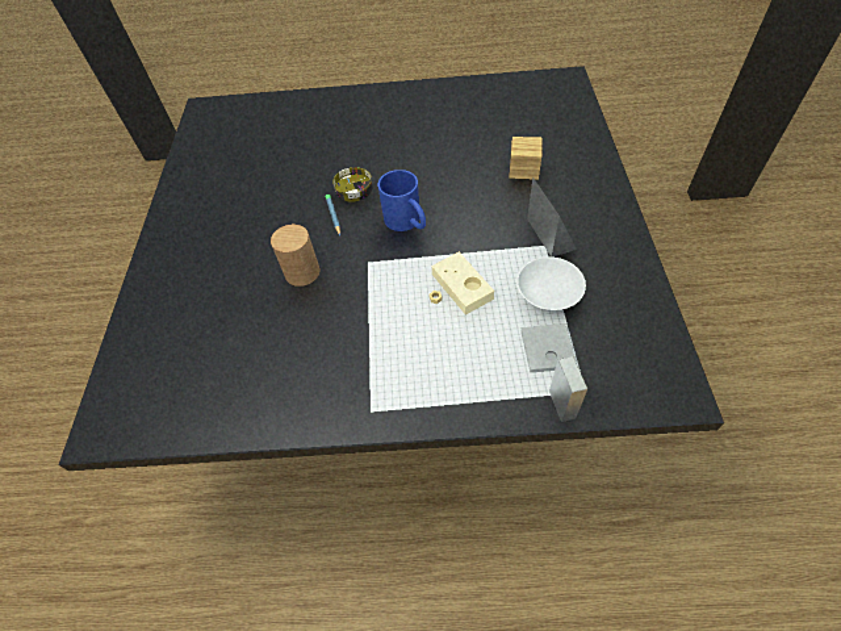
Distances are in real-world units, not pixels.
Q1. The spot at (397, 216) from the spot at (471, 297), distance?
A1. 22 centimetres.

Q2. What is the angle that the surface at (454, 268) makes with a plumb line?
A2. 90°.

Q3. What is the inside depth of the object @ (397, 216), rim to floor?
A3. 8 centimetres.

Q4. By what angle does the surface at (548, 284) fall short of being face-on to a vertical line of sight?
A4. 1°.

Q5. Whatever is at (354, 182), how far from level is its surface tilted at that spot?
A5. 1°.

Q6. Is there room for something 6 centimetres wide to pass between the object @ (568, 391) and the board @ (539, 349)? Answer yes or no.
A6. No.

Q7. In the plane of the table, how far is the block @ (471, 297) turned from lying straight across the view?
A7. 59°.

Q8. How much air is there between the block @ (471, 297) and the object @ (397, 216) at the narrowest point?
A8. 8 centimetres.

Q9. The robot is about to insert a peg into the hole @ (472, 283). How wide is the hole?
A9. 3 centimetres.

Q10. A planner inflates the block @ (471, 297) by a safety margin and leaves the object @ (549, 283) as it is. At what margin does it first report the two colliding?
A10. 4 centimetres.

